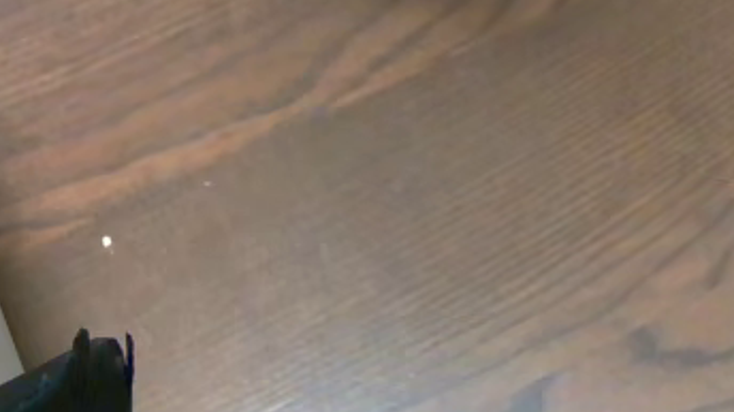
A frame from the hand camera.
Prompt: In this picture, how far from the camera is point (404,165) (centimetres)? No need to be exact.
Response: 39 centimetres, roughly.

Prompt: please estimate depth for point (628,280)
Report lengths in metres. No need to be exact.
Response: The camera is 0.37 metres from point (628,280).

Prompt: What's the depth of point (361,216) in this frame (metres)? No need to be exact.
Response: I'd estimate 0.39 metres.

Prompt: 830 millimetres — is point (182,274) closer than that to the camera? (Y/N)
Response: Y

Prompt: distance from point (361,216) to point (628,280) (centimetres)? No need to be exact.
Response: The distance is about 15 centimetres.

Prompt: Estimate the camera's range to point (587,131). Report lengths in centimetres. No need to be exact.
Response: Approximately 38 centimetres.

